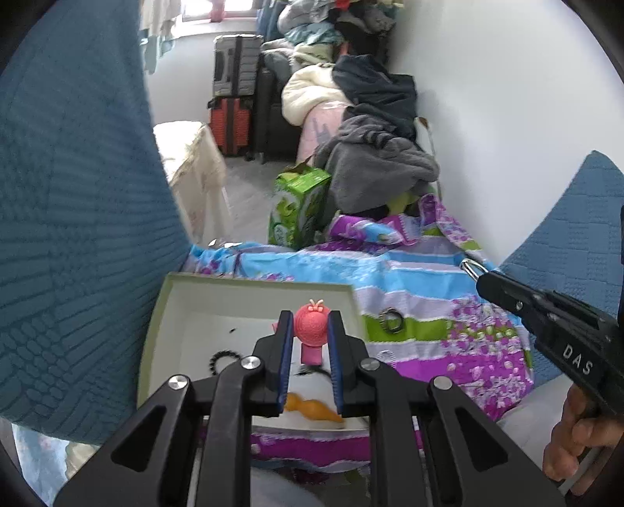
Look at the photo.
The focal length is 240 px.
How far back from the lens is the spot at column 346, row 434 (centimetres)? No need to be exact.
26

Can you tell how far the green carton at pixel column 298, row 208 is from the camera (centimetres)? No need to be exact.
75

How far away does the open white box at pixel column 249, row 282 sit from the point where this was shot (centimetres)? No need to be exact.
28

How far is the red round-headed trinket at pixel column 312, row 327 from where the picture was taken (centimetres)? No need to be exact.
12

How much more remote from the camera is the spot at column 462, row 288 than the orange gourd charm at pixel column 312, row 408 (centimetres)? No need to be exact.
21

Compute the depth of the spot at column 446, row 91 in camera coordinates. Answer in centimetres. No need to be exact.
68

